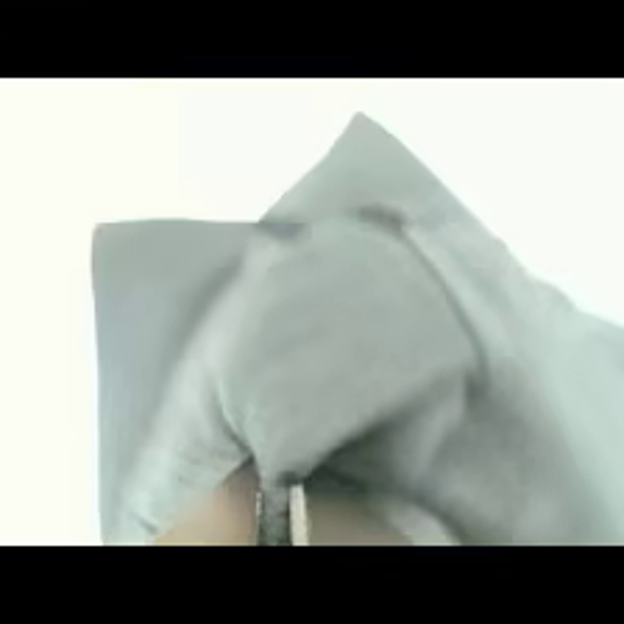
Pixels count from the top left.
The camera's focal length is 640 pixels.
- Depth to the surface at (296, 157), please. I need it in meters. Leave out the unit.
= 0.319
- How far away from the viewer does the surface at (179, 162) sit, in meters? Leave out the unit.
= 0.336
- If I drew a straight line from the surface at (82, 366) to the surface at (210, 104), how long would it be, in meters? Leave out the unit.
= 0.155
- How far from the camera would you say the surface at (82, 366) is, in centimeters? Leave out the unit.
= 34.6
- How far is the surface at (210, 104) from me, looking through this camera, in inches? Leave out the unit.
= 13.1
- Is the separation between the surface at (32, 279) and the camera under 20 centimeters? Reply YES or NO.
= NO
